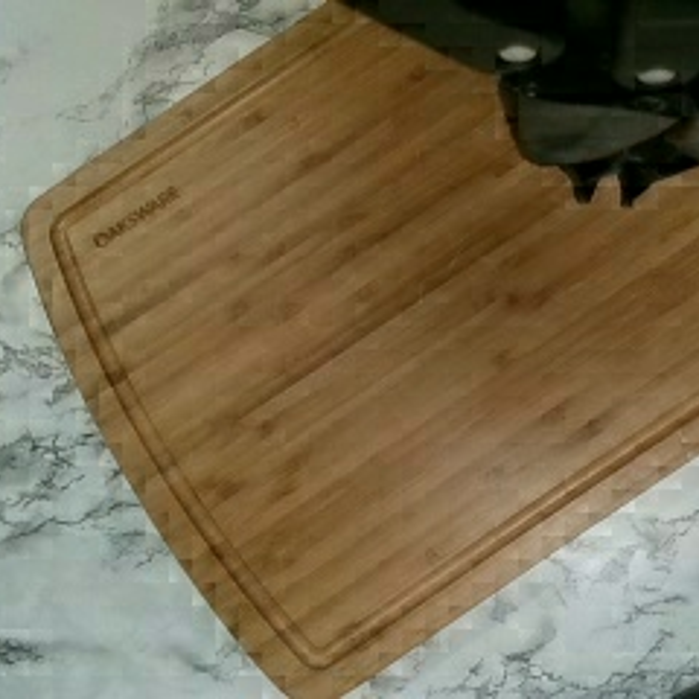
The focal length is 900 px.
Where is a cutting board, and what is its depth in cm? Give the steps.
Position in the image: (409, 356)
Edges: (265, 47), (587, 522)
Size in the image = sqrt((587 - 265)^2 + (522 - 47)^2) = 574 px
True size ≈ 28.5 cm
Distance from the camera = focal length * true size / size in the image = 900 * 28.5 / 574 = 44.7 cm
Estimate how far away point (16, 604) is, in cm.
44.5
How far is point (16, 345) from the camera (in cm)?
45.8
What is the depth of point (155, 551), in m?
0.439
